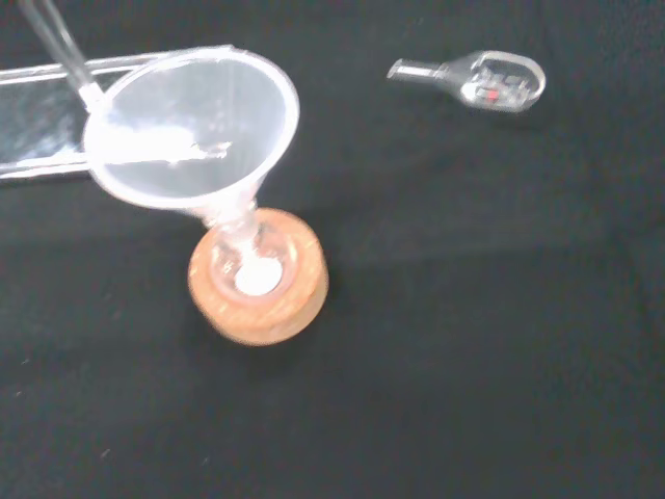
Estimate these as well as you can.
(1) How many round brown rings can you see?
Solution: I can see one round brown ring.
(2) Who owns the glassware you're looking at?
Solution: I can't tell who owns it from what I see.
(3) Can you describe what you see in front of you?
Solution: I see lab-style items on a black surface. A clear funnel sits in a glass vessel resting on a round brown ring, with a clear flat-sided object and a rod beside it on the left. A small clear vessel with a narrow neck lies on its side at the upper right.
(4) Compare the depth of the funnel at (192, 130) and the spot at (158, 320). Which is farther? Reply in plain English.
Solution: Of the funnel at (192, 130) and the spot at (158, 320), the more remote from the camera is the spot at (158, 320).
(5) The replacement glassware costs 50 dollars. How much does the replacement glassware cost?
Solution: The replacement glassware costs 50 dollars.
